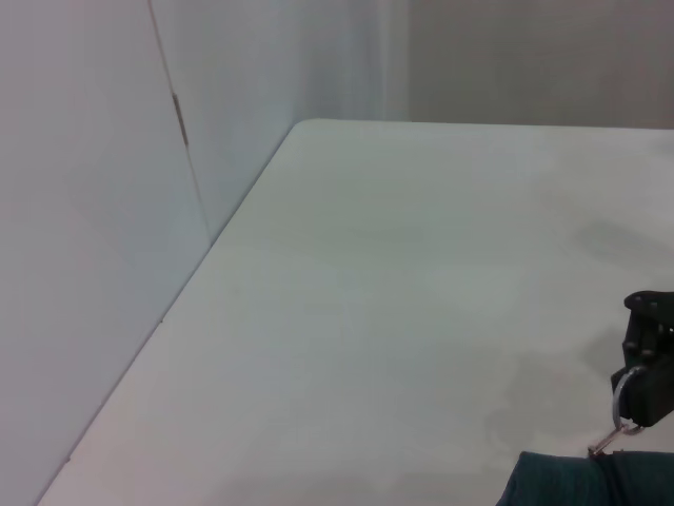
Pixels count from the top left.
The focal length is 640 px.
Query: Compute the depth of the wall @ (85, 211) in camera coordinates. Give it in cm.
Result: 40.8 centimetres
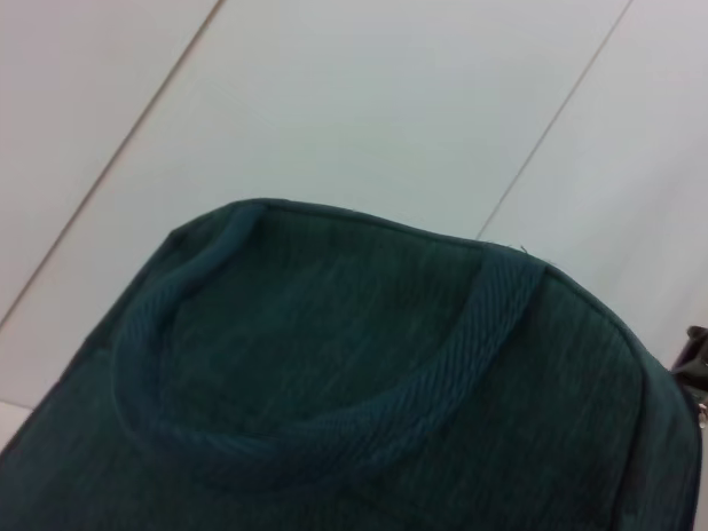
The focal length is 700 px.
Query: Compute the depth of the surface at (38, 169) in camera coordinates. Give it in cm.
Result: 39.3 centimetres
